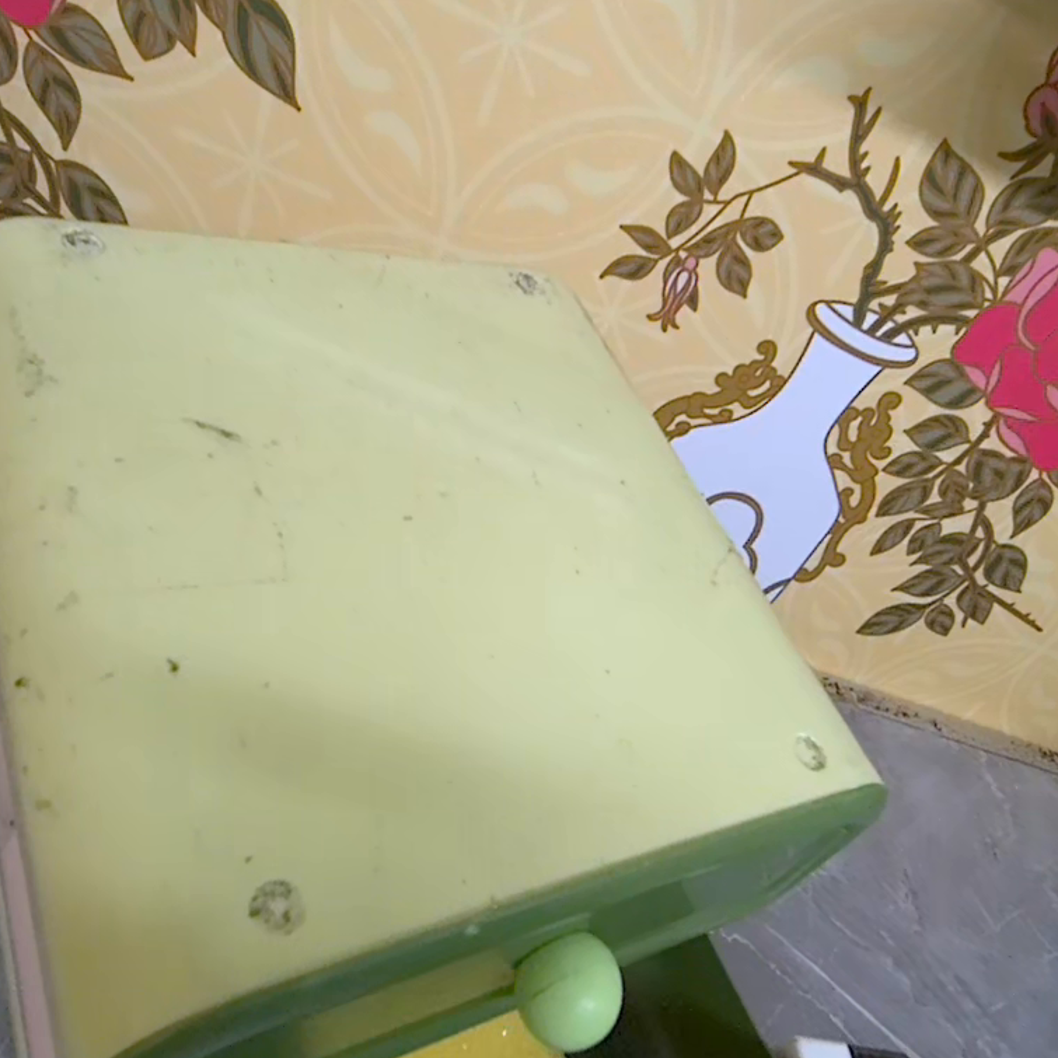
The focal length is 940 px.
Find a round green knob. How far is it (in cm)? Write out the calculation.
Position in the image: (564, 985)
Edge pixels: (524, 1017), (619, 969)
Size in pixels = sqrt((619 - 524)^2 + (1017 - 969)^2) = 106 px
Physical size ≈ 2.3 cm
Distance = focal length * physical size / size in pixels = 940 * 2.3 / 106 = 20.4 cm
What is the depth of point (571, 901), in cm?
18.3
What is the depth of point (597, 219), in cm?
45.0
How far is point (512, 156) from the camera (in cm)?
43.2
